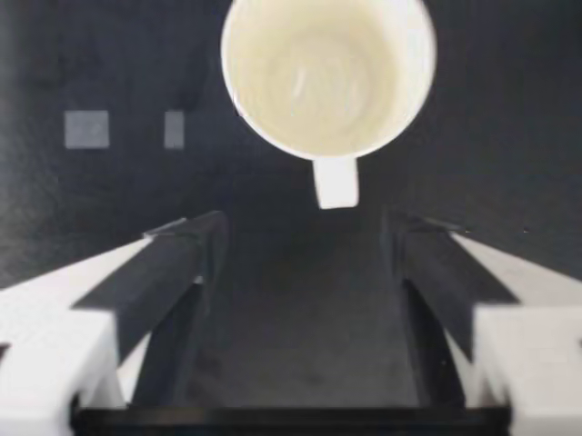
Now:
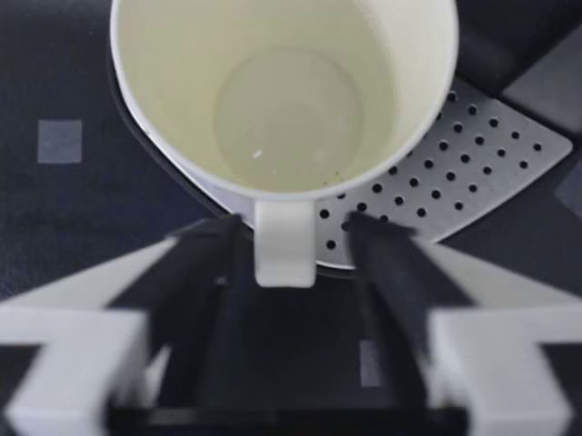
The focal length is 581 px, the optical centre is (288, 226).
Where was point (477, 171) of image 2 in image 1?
out of view
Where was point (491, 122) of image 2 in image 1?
out of view
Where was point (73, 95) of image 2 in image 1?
out of view
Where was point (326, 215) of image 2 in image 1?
out of view
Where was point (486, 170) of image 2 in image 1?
out of view
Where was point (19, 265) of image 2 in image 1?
out of view
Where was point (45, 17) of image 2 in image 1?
out of view
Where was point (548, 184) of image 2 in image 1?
out of view
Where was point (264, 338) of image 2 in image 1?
out of view
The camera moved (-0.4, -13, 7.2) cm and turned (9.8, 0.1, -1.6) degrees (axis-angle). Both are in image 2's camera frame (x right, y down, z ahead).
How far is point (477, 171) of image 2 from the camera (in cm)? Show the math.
In image 1: out of view, so can't triangulate
Depth ≈ 21.5 cm
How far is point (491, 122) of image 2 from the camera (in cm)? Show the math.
In image 1: out of view, so can't triangulate
Depth ≈ 21.8 cm
